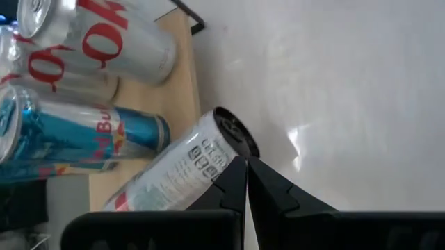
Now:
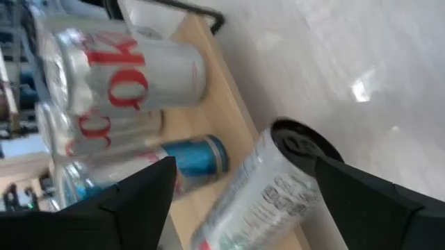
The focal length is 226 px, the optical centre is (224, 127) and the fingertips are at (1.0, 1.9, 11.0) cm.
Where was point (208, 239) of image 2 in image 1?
[128, 192]
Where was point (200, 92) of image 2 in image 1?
[164, 75]
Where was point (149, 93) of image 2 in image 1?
[119, 56]
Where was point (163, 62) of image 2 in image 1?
[142, 35]
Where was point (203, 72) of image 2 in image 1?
[172, 60]
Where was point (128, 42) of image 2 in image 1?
[118, 5]
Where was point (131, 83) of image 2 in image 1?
[108, 40]
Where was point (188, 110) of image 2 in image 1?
[145, 89]
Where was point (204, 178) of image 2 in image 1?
[143, 150]
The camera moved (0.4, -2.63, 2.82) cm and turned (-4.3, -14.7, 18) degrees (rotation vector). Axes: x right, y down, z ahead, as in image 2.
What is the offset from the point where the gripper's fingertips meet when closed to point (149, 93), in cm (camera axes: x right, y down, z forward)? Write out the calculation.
Same point in image 1: (119, 56)
Lens distortion: small
Corrected for the turn = (119, 56) rotated by (4.3, 14.7, -18) degrees = (163, 70)
Disparity in y = 70 − 93 = -23 px
Pixels from centre = 70 − 127 = -57 px
Depth = (focal length × move down − pixels from centre × move ahead) ÷ disparity = (226 × (-2.63) − (-57) × 2.82) ÷ (-23) = (-594.38 − (-160.74)) ÷ (-23) = -433.64 ÷ (-23) = 18.9 cm
Right of the camera = (x − centre x) × depth ÷ focal length = (149 − 224) × 18.9 ÷ 226 = -6.3 cm
Down from the camera = (y − centre y) × depth ÷ focal length = (93 − 127) × 18.9 ÷ 226 = -2.8 cm
Offset = (right, down, depth) − fingertips = (-6.3, -2.8, 18.9) − (1.0, 1.9, 11.0) = (-7.3, -4.7, 7.9) cm
Would the fingertips close on that exact spot? no
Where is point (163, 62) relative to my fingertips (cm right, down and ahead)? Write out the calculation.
Same point in image 1: (142, 35)
Lens distortion: small
Corrected for the turn = (142, 35) rotated by (4.3, 14.7, -18) degrees = (176, 42)
Disparity in y = 42 − 62 = -20 px
Pixels from centre = 42 − 127 = -85 px
Depth = (focal length × move down − pixels from centre × move ahead) ÷ disparity = (226 × (-2.63) − (-85) × 2.82) ÷ (-20) = (-594.38 − (-239.7)) ÷ (-20) = -354.68 ÷ (-20) = 17.7 cm
Right of the camera = (x − centre x) × depth ÷ focal length = (163 − 224) × 17.7 ÷ 226 = -4.8 cm
Down from the camera = (y − centre y) × depth ÷ focal length = (62 − 127) × 17.7 ÷ 226 = -5.1 cm
Offset = (right, down, depth) − fingertips = (-4.8, -5.1, 17.7) − (1.0, 1.9, 11.0) = (-5.8, -7.0, 6.7) cm
Would the fingertips close on that exact spot? no
